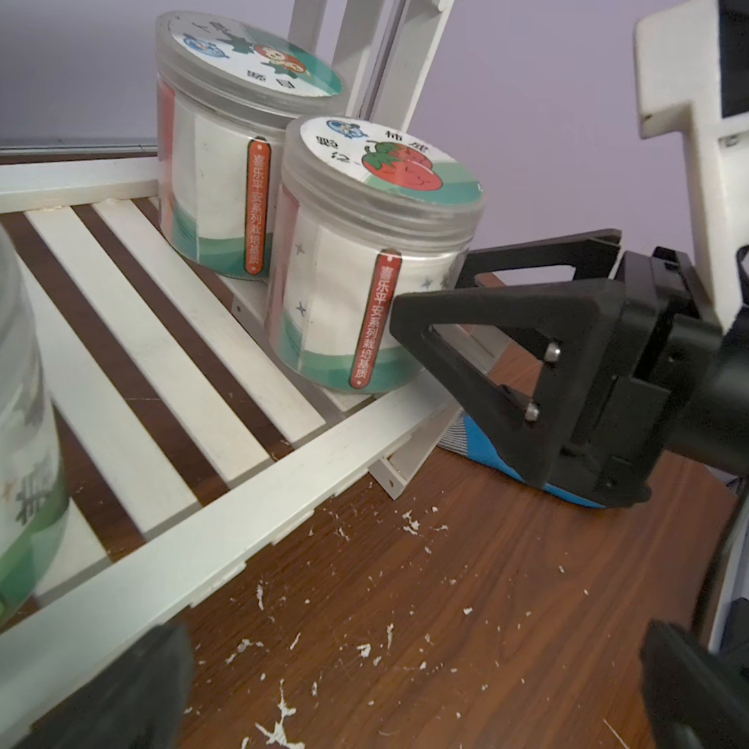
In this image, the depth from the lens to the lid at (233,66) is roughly 0.186 m.
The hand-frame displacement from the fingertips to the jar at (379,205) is 0.008 m left, 0.064 m up and 0.106 m forward.
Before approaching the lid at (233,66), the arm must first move 0.068 m left and 0.107 m up.
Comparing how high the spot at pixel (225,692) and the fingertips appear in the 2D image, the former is lower.
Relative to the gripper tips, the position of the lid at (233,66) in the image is higher.
